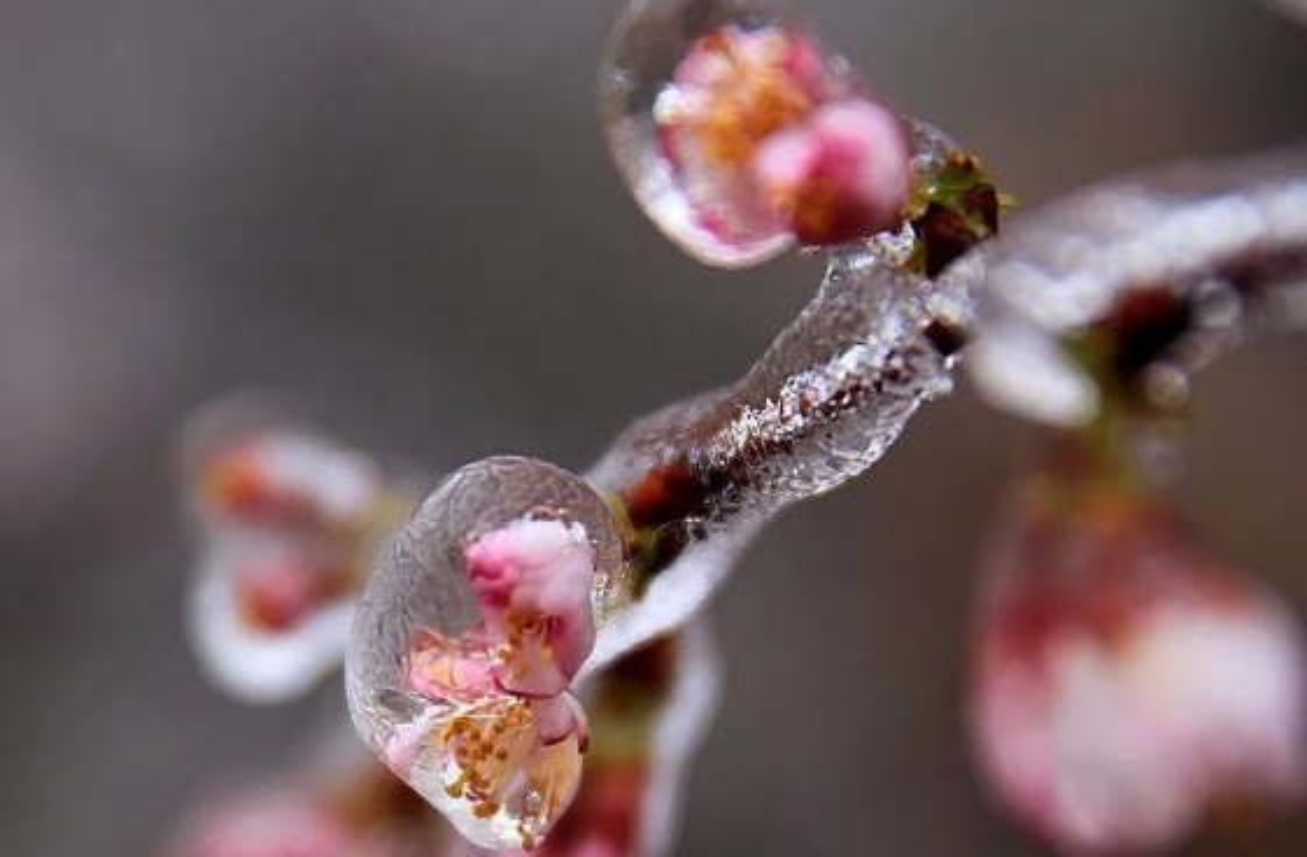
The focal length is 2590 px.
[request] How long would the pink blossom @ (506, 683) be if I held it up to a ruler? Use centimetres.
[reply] 1.5 cm.
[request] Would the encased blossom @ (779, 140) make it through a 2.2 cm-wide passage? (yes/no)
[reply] Yes.
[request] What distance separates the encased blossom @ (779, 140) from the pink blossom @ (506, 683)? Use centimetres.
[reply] 2.8 cm.
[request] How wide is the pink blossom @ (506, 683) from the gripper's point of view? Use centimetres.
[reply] 0.8 cm.
